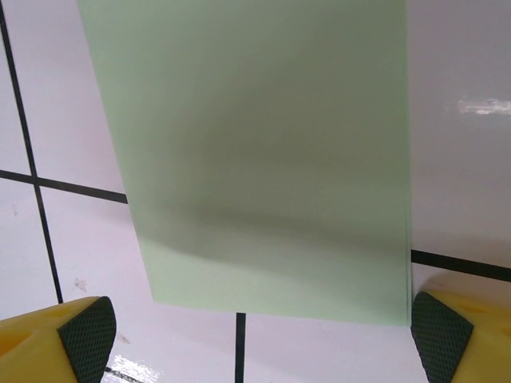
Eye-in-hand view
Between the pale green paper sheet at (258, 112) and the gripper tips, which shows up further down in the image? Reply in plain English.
In the image, the gripper tips appear further down.

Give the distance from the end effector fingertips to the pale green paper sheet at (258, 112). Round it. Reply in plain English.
6 cm, roughly.

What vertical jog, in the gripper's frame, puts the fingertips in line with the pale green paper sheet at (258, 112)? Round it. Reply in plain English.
It's 5 cm up in the gripper's frame.

